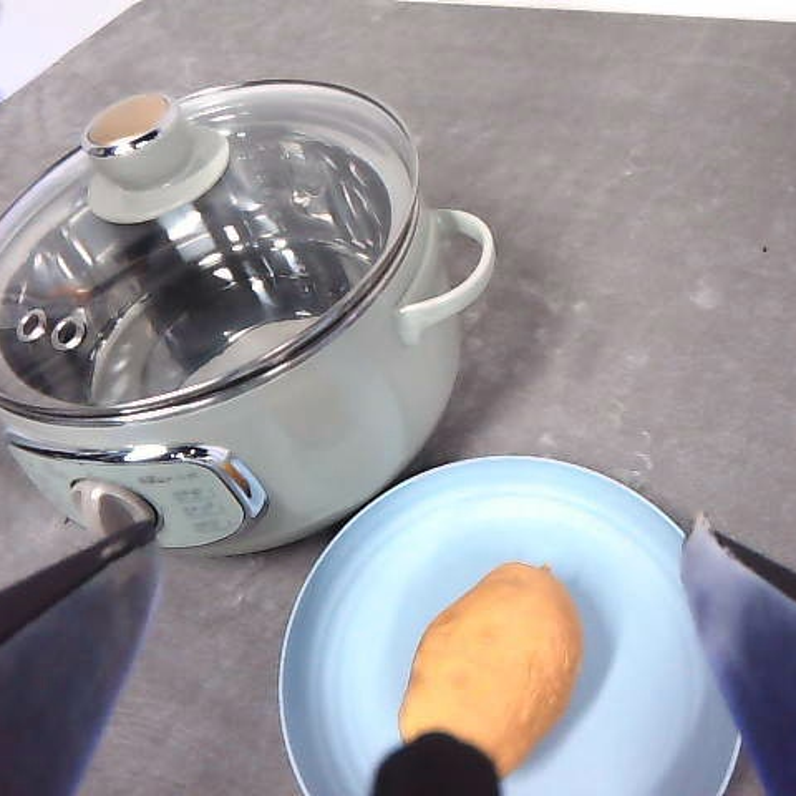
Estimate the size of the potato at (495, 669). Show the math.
Physical size ≈ 7.6 cm
Opposite edges: (469, 742), (532, 567)
Size in the image = √((532 - 469)² + (742 - 567)²) = 186 px
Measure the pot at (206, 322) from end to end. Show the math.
Physical size ≈ 24.2 cm
Opposite edges: (46, 495), (407, 134)
Size in the image = √((407 - 46)² + (495 - 134)²) = 511 px
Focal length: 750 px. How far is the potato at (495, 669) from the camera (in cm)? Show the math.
Depth = focal length · physical size / size in the image = 750 · 7.6 / 186 = 30.6 cm
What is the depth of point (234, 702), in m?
0.361
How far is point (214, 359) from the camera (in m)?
0.475
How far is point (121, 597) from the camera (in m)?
0.105
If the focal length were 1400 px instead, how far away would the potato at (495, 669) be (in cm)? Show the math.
Depth = focal length · physical size / size in the image = 1400 · 7.6 / 186 = 57.2 cm
